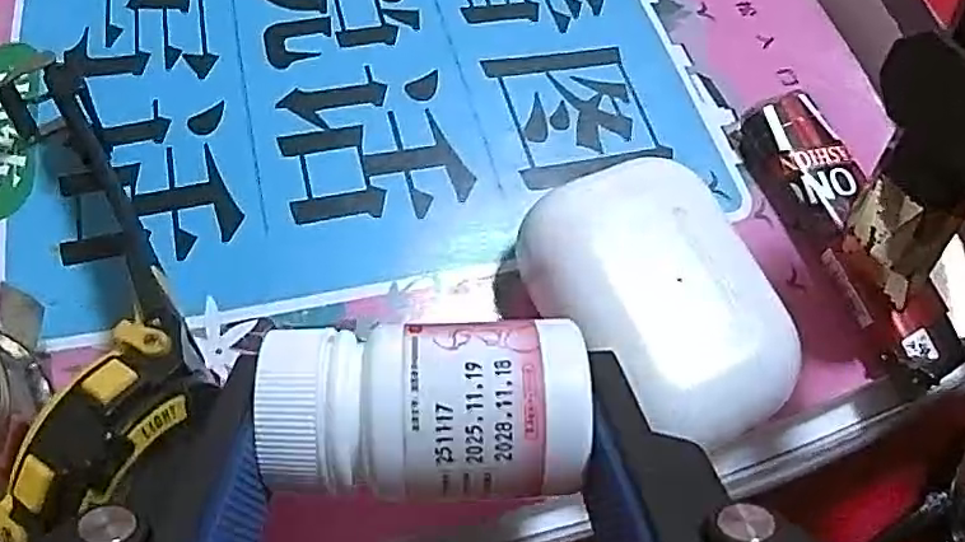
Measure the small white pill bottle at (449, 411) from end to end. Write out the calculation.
True span ≈ 4.5 cm
Endpoints: (255, 417), (591, 407)
Apparent span = √((591 − 255)² + (417 − 407)²) = 336 px
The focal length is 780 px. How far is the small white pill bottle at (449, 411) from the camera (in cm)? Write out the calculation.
Depth = focal length × true span ÷ apparent span = 780 × 4.5 ÷ 336 = 10.4 cm
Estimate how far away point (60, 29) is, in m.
0.18
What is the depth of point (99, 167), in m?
0.15
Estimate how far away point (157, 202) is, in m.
0.16
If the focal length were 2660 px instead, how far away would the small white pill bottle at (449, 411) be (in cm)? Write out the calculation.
Depth = focal length × true span ÷ apparent span = 2660 × 4.5 ÷ 336 = 35.6 cm
